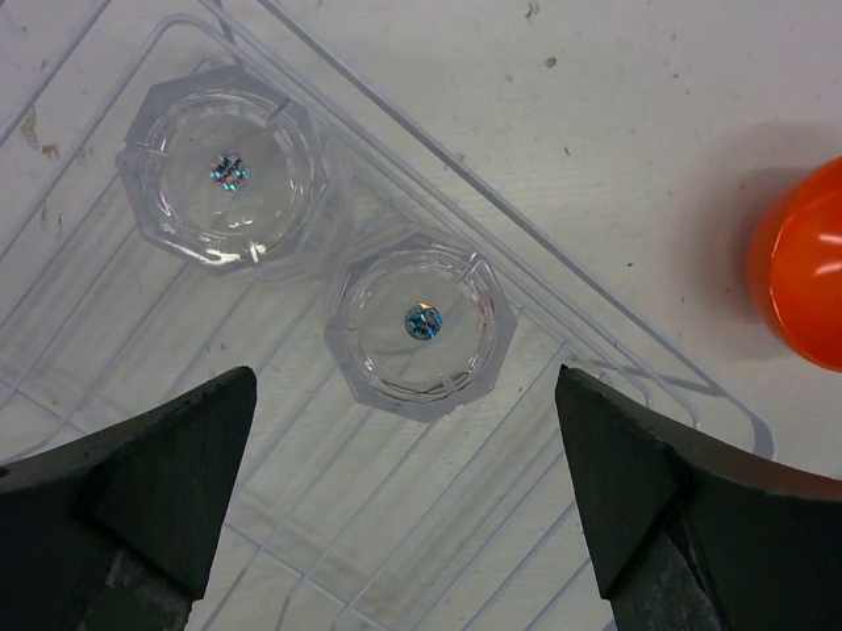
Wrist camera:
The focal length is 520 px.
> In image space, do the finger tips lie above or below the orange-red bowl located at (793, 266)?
below
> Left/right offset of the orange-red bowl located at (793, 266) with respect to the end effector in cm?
right by 21.1 centimetres
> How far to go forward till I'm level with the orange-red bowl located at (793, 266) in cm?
12.7 centimetres
